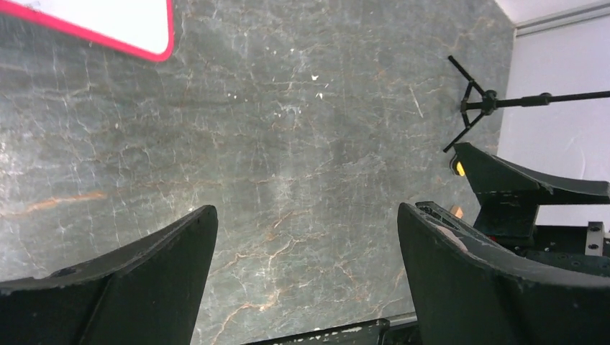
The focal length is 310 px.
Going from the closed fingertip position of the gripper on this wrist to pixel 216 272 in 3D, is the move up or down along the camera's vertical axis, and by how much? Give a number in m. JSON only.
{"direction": "down", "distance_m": 0.093}

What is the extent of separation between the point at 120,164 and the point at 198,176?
73 millimetres

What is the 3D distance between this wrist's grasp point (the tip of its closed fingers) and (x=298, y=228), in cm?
27.4

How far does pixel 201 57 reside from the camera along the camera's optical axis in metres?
0.322

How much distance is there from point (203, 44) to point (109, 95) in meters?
0.105

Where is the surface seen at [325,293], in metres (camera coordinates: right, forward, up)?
(0.023, 0.456, -0.176)

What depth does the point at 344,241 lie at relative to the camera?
47.0 cm

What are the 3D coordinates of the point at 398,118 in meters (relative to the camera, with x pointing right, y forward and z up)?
(0.149, 0.525, 0.092)

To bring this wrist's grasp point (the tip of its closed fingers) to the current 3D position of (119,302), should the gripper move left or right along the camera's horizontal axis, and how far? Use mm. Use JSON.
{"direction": "left", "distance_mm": 43}

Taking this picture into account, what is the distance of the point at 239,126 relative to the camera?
0.354 meters

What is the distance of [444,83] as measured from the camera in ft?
1.981

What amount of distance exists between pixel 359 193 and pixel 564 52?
0.674 metres

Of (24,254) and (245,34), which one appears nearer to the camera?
(24,254)

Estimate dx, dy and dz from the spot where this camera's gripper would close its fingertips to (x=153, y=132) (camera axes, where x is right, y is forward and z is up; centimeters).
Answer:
(-15.0, 15.1, 5.8)

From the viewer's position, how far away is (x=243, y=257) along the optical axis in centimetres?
37.0

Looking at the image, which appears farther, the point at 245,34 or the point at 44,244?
the point at 245,34

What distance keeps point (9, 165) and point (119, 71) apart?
11.3cm

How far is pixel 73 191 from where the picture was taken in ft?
0.873

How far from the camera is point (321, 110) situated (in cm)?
42.4

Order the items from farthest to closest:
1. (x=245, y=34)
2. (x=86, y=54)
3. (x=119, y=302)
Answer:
(x=245, y=34) → (x=86, y=54) → (x=119, y=302)

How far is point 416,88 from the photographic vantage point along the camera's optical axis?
548 millimetres

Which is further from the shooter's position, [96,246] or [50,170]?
[96,246]

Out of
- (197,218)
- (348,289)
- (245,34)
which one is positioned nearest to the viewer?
(197,218)

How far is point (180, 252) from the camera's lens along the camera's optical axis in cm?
10.7

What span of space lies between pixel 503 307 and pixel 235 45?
0.348m

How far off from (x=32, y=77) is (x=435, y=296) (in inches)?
12.59

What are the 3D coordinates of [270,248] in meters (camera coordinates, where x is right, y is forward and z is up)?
(-0.050, 0.392, -0.094)
